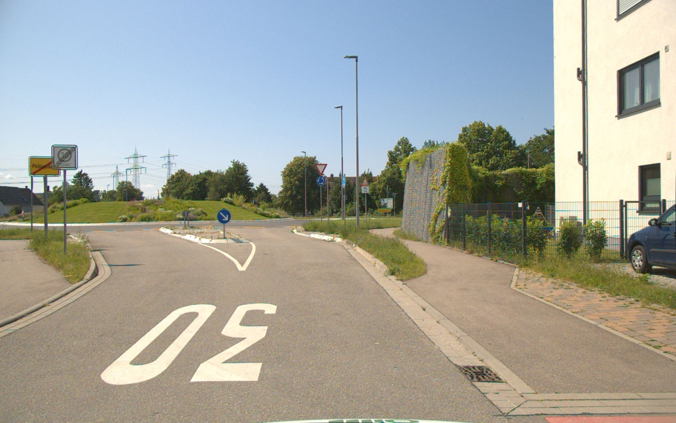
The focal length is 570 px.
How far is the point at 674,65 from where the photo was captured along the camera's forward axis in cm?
1469

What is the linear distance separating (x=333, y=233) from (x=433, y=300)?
1901 cm

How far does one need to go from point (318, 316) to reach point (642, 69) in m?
13.2

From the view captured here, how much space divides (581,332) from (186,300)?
613cm

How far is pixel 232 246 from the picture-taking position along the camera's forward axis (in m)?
21.2

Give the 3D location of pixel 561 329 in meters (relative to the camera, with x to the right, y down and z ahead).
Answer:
(2.78, 1.47, 7.25)

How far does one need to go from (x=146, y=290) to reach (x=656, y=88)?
47.8ft

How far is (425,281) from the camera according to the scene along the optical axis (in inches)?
448

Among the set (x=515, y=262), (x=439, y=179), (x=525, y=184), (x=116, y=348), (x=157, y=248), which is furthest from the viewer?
(x=525, y=184)

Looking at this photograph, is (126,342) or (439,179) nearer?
(126,342)

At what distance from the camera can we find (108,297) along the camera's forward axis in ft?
33.4

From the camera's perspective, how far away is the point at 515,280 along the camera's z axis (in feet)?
37.5

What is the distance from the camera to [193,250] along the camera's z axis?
66.0 ft

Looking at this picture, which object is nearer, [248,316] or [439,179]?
[248,316]

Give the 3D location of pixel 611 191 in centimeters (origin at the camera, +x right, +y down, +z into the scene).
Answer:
(847, -48, 1798)

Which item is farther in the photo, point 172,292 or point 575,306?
point 172,292

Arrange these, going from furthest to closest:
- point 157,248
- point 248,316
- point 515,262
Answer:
point 157,248, point 515,262, point 248,316

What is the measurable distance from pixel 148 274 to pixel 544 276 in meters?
8.99

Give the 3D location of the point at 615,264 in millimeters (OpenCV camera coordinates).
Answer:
(6319, 1247, 13193)

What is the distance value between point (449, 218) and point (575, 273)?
9.34 m

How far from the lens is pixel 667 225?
1114 centimetres

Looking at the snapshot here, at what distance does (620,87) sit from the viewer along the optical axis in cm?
1741

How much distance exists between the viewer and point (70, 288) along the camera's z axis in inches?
443
